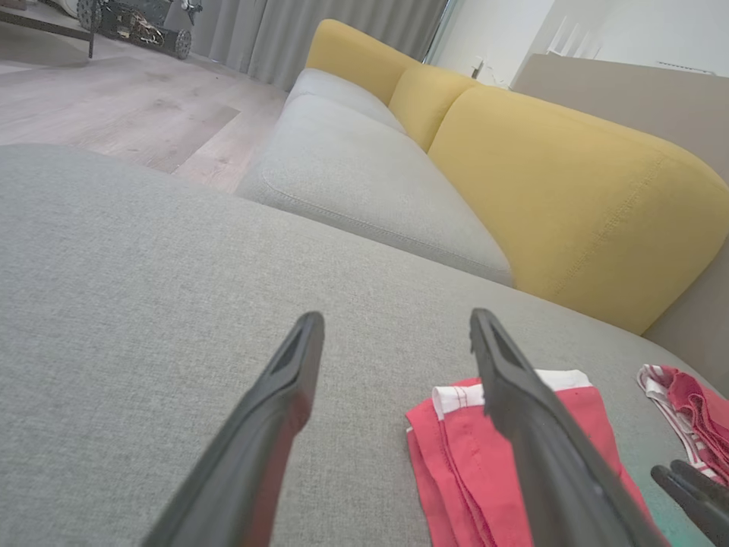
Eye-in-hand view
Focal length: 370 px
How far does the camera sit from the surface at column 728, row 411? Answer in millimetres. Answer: 357 mm from the camera.
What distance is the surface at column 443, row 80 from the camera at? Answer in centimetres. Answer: About 174.6 cm from the camera.
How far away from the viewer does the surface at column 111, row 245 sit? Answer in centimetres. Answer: It's 28.5 cm away.
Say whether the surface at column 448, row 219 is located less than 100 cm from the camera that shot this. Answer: yes
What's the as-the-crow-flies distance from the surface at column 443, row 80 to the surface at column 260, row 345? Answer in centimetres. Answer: Straight line: 182.5 cm.
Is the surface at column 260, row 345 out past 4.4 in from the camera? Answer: yes
